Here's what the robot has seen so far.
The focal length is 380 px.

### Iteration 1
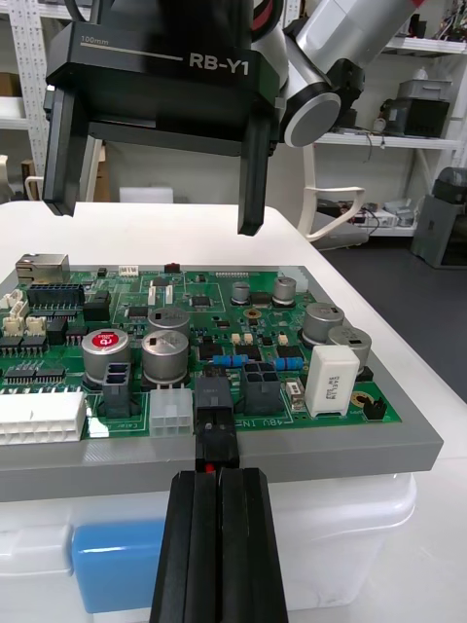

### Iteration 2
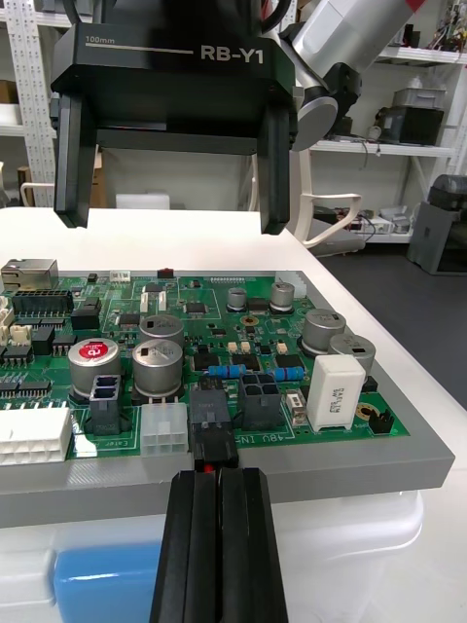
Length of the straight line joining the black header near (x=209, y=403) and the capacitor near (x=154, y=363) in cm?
About 2.5 cm, straight-line.
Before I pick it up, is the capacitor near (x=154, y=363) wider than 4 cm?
Nope.
